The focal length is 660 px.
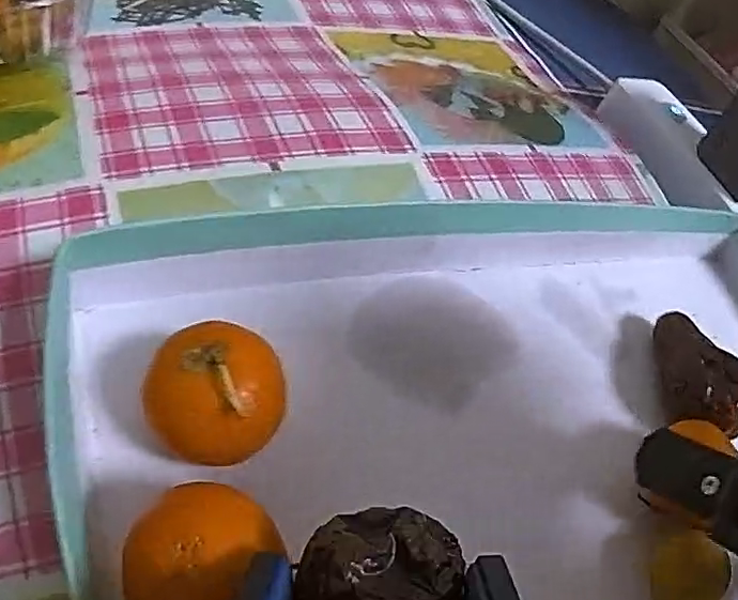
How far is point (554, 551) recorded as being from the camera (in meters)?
0.171

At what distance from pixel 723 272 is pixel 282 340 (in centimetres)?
21.4

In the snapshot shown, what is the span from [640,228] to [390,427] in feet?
0.459

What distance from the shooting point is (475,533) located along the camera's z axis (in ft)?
0.552

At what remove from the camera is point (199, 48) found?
0.923 feet

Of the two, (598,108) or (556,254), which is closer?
(556,254)

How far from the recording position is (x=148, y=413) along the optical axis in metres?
0.147

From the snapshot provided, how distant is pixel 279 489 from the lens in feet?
0.528

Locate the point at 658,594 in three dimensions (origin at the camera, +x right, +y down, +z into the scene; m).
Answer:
(0.085, 0.083, 0.164)

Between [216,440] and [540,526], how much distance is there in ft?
0.312

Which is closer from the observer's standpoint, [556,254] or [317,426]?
[317,426]

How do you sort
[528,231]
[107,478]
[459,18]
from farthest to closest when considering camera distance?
[459,18] → [528,231] → [107,478]

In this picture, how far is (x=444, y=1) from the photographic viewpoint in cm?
38.2

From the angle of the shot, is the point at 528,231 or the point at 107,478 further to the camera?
the point at 528,231

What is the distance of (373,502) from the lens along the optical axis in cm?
16.6

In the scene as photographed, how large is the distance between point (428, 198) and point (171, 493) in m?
0.154

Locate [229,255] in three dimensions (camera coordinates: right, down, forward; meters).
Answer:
(-0.040, -0.013, 0.186)

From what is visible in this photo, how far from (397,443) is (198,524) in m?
0.072

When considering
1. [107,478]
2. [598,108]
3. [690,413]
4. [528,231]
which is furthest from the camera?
[598,108]

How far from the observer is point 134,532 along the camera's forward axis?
0.117 m

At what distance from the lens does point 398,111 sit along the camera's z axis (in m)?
0.272

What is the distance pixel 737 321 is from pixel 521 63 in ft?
0.629

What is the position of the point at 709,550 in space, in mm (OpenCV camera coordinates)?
(99, 69, 161)
